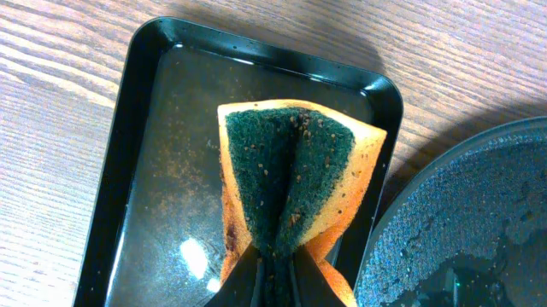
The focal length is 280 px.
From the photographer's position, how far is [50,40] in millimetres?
208

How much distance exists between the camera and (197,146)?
21.7 centimetres

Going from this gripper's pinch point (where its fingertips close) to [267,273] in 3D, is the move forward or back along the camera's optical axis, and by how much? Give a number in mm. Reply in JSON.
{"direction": "back", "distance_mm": 19}

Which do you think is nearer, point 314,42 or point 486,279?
point 314,42

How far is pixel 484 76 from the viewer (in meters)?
0.235

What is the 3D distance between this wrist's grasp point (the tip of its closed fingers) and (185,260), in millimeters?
155

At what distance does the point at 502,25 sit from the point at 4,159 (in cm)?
41.6

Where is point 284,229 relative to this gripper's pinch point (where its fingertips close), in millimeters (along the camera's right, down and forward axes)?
(3, -12, -15)

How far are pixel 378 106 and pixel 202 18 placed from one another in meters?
0.152

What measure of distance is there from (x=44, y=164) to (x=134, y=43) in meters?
0.125

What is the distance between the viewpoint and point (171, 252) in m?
0.220

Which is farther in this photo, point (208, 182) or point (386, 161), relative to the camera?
point (208, 182)

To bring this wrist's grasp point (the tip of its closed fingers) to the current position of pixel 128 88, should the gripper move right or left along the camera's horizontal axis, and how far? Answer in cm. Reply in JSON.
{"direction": "left", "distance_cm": 9.5}

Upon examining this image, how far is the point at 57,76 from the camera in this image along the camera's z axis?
0.209 meters

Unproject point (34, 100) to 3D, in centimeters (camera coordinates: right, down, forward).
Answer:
(-18.4, -4.1, 20.9)

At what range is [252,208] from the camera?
8.2cm

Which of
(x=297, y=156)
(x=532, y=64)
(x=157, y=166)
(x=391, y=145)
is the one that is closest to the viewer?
(x=297, y=156)

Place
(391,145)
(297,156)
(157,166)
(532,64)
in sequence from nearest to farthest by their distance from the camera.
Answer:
(297,156)
(391,145)
(157,166)
(532,64)

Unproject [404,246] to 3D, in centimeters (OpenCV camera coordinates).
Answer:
(10.9, 7.9, 23.4)

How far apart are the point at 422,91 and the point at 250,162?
0.203 meters

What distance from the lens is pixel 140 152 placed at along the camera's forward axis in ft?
0.697

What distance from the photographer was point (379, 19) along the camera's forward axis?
0.740 feet

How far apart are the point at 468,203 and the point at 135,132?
277 millimetres

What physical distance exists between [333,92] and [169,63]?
0.128 meters

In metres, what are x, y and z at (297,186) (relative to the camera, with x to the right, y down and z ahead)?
(0.007, 0.010, 0.084)

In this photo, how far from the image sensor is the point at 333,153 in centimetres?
8.5
